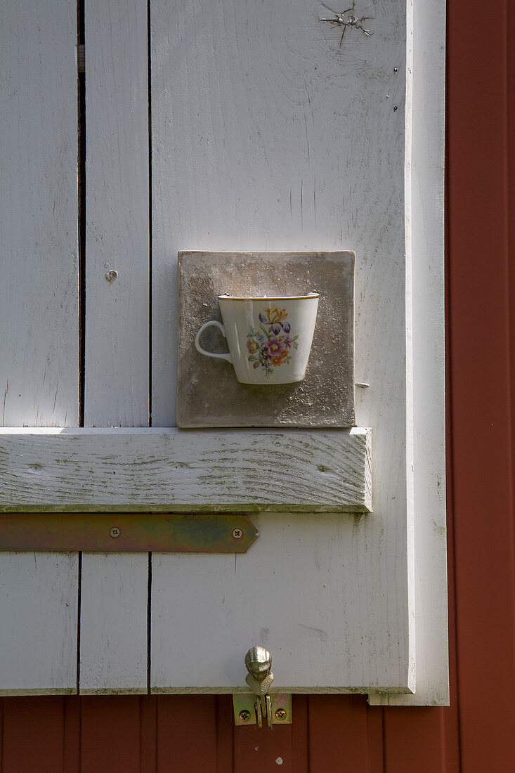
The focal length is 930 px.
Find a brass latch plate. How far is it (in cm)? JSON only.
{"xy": [250, 711], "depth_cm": 83.9}
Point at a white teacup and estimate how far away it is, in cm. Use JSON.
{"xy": [266, 337], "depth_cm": 76.0}
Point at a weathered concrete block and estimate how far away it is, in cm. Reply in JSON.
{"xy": [219, 378], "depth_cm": 80.1}
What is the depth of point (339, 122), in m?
0.82
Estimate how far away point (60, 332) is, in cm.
82.8
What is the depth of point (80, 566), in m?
0.82
